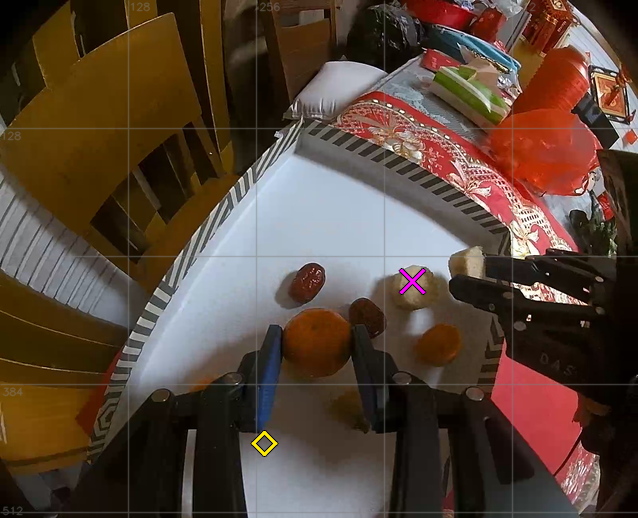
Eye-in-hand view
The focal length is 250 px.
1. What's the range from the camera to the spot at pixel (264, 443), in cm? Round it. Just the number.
13
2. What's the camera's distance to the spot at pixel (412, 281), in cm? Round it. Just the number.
16
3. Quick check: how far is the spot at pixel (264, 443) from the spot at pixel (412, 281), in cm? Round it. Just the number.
15
